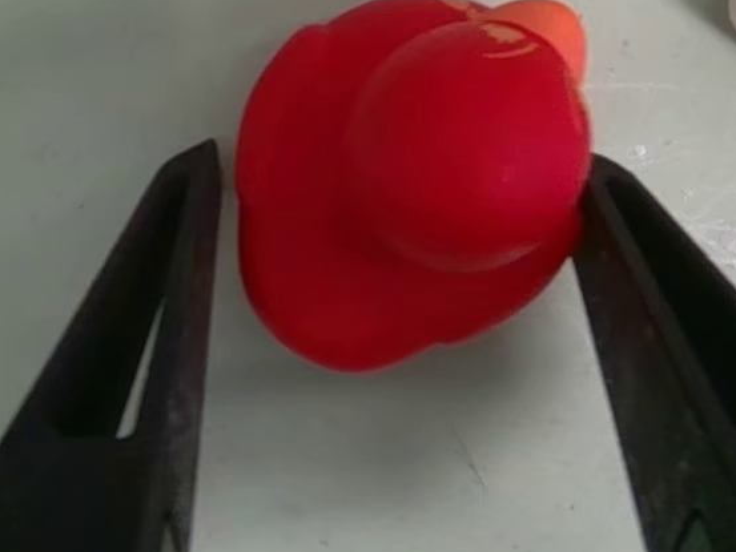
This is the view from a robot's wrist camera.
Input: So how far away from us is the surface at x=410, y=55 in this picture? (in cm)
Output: About 9.3 centimeters.
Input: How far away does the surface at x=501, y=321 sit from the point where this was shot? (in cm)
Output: About 12.7 centimeters.
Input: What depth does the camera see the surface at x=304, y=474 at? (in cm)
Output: About 13.7 centimeters.
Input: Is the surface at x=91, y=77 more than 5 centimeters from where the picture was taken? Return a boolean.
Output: True
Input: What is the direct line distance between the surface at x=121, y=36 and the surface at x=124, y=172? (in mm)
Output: About 19 millimeters.
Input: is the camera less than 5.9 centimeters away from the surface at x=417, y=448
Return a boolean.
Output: False
